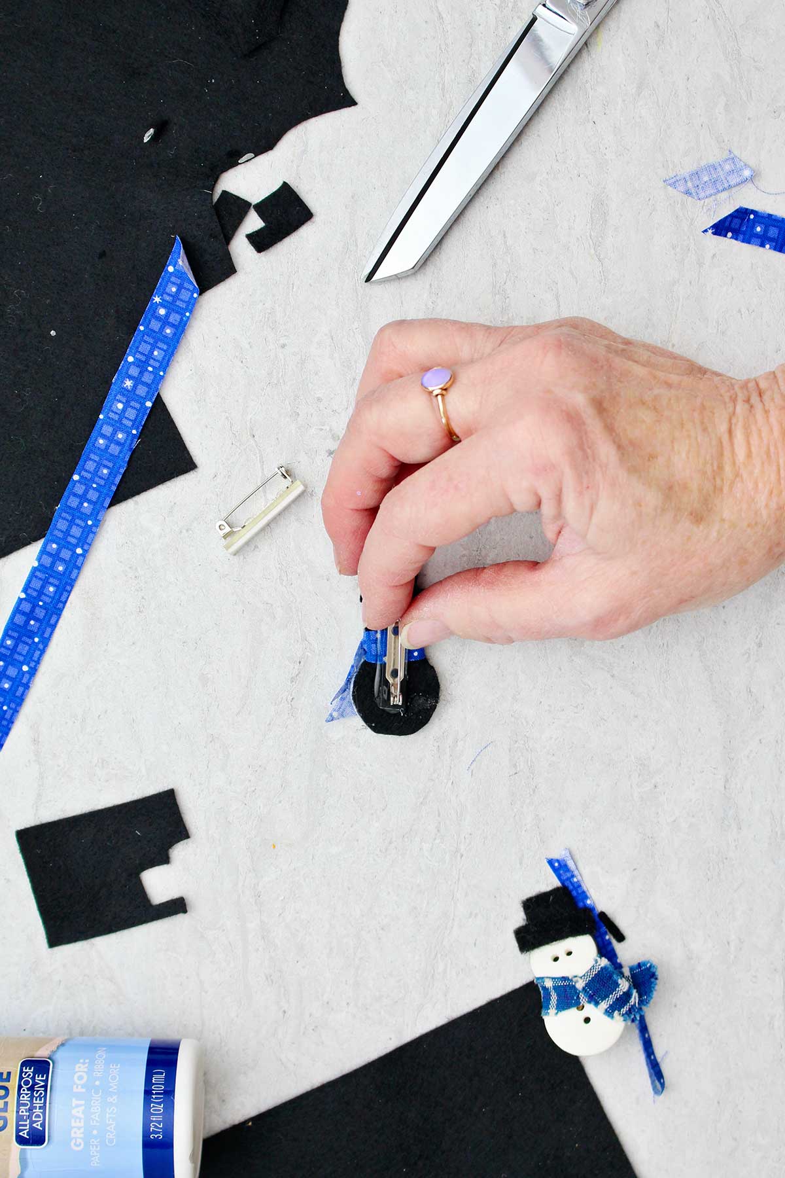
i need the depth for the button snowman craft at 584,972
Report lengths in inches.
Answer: 11.1
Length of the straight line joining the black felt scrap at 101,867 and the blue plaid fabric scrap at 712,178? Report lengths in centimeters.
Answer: 24.1
